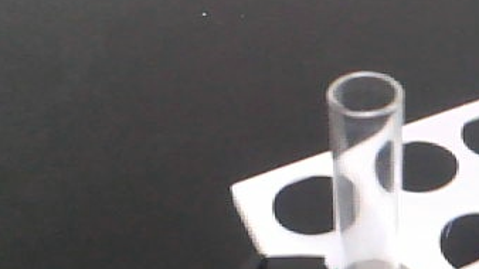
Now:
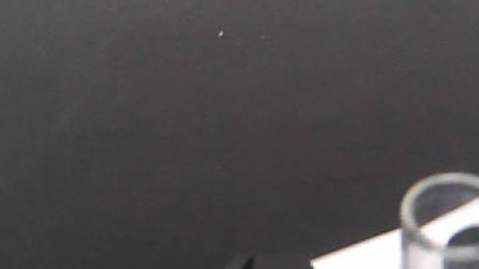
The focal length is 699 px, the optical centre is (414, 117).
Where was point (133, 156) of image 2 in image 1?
[130, 120]
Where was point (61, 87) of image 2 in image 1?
[62, 64]
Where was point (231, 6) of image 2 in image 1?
out of view
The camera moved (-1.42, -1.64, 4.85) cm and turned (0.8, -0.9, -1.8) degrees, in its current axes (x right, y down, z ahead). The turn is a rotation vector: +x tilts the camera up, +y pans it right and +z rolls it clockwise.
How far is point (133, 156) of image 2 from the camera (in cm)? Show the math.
In image 1: (130, 120)
Lens distortion: small
Without the rotation = (130, 120) rotated by (-0.8, 0.9, 1.8) degrees = (143, 121)
Parallax in y = 121 - 156 = -35 px
Pixels from centre = 121 - 117 = 4 px
Depth = (focal length * move down - pixels from centre * move ahead) / parallax = (699 * (-1.64) - 4 * 4.85) / (-35) = (-1146.36 - 19.4) / (-35) = -1165.76 / (-35) = 33.3 cm
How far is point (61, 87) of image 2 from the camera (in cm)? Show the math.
In image 1: (62, 64)
Lens distortion: small
Without the rotation = (62, 64) rotated by (-0.8, 0.9, 1.8) degrees = (78, 63)
Parallax in y = 63 - 87 = -24 px
Pixels from centre = 63 - 117 = -54 px
Depth = (focal length * move down - pixels from centre * move ahead) / parallax = (699 * (-1.64) - (-54) * 4.85) / (-24) = (-1146.36 - (-261.9)) / (-24) = -884.46 / (-24) = 36.9 cm
